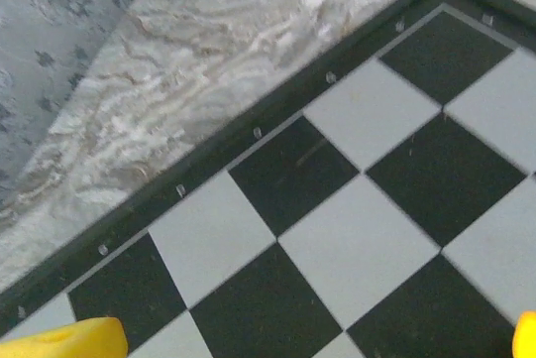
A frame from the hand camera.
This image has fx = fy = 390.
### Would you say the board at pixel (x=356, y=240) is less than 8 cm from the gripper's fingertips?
yes

